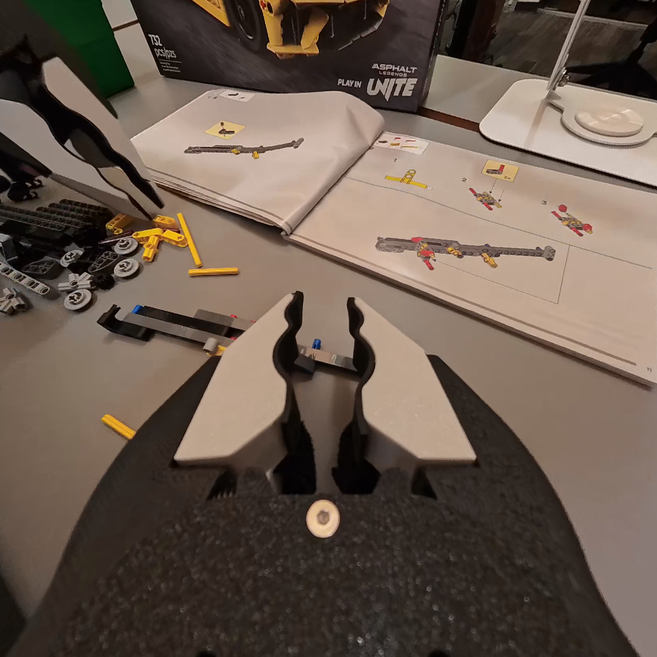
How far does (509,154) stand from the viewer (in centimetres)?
28.8

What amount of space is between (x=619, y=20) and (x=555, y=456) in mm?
4007

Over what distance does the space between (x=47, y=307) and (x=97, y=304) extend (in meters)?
0.038

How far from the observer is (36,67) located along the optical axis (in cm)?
18.3

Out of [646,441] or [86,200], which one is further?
[86,200]

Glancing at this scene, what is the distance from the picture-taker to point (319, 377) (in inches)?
6.96

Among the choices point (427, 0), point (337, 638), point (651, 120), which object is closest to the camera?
point (337, 638)

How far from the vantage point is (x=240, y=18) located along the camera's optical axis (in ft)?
1.051

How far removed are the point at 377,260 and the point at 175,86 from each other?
1.410ft

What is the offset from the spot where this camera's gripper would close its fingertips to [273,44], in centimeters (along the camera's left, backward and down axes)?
(6.4, -17.5, -32.2)

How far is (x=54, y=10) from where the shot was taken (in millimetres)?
304

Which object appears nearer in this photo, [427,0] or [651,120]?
[427,0]

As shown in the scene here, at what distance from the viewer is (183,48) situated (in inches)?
14.47

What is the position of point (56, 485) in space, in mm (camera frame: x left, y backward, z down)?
(149, -151, 86)

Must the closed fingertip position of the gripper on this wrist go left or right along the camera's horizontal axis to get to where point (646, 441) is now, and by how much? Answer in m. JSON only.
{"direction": "right", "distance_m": 0.176}

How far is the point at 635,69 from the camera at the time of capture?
4.685 feet

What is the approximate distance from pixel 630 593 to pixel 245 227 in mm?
320

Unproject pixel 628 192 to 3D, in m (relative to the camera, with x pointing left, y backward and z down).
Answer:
(-0.267, -0.246, -0.121)

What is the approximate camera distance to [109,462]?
156mm

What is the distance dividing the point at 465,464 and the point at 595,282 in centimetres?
22.3

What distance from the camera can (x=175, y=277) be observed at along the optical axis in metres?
0.222

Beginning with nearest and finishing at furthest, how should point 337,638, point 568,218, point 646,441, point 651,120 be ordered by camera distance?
point 337,638 < point 646,441 < point 568,218 < point 651,120

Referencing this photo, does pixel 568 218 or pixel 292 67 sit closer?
pixel 568 218

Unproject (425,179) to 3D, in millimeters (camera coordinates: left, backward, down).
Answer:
(-93, -263, -142)

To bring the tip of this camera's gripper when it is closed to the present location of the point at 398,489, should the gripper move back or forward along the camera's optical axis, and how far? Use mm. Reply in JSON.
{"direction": "back", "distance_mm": 95}

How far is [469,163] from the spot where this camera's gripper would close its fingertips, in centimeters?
23.9

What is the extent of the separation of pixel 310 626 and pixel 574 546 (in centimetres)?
4.8
